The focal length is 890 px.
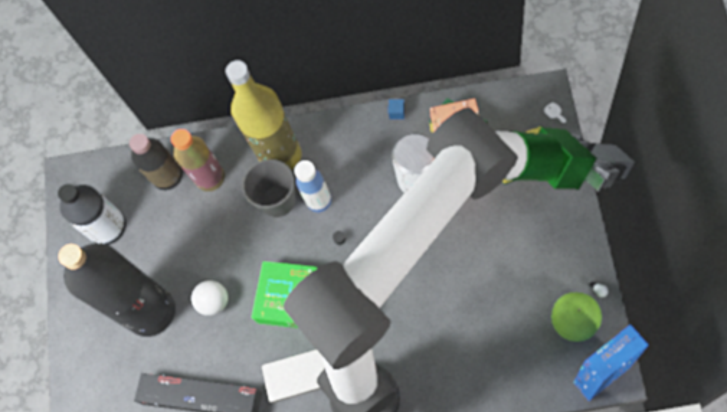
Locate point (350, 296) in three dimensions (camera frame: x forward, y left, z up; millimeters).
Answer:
(984, 14, -99)

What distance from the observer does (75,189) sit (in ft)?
4.80

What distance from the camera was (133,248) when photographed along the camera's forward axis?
5.221 feet

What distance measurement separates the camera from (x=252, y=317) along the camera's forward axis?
4.840ft

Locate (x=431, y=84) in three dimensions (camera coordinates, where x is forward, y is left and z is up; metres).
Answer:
(2.322, -0.176, 0.315)

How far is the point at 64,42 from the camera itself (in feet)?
8.22

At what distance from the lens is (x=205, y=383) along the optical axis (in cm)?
144.5

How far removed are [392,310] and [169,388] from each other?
1.241 feet

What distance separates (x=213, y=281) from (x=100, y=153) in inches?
13.93

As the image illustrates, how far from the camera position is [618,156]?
4.376 ft

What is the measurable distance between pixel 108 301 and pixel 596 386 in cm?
72.5

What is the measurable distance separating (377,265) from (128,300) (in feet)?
1.67

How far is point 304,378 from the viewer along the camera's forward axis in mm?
1445

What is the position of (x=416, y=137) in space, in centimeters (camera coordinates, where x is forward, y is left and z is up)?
(147.8, -8.8, 11.3)

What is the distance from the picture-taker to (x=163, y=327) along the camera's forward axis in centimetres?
151.7

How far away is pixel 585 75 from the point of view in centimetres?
227.6
